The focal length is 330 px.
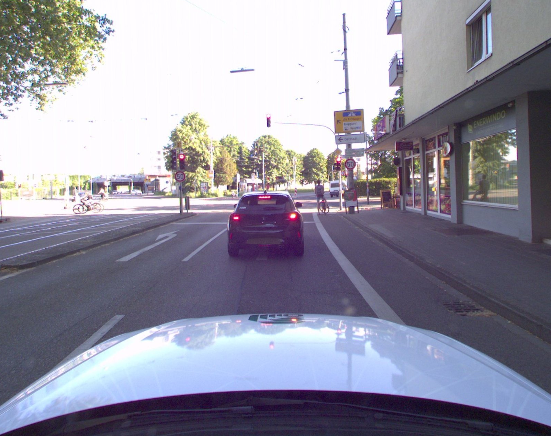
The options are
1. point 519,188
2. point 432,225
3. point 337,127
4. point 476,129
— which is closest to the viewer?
point 519,188

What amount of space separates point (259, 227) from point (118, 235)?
558 centimetres

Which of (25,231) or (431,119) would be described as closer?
(431,119)

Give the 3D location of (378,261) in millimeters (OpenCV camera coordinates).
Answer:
(2055, 846, 6829)

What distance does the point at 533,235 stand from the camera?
7177mm

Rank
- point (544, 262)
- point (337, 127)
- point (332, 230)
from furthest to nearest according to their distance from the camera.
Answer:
point (337, 127) → point (332, 230) → point (544, 262)

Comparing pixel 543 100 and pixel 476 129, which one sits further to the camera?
pixel 476 129

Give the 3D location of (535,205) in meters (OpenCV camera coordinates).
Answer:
(5.49, -0.27, 7.11)

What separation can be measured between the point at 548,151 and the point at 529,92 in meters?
1.28

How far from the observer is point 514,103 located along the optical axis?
7.36m

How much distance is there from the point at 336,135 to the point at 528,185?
1104cm

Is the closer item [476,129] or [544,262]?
[544,262]

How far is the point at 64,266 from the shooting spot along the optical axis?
6.74m

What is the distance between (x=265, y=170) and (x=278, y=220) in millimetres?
69041

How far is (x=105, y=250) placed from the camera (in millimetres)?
8562

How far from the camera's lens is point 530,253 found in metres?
6.29

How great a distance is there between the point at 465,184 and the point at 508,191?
155cm

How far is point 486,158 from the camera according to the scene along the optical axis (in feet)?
33.0

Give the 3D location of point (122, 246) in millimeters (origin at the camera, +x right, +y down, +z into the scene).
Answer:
(-4070, 722, 8895)

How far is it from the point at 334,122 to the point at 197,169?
45.9 metres

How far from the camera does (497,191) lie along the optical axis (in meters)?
9.65

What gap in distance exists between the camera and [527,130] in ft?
23.0

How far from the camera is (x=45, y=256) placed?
23.4 feet
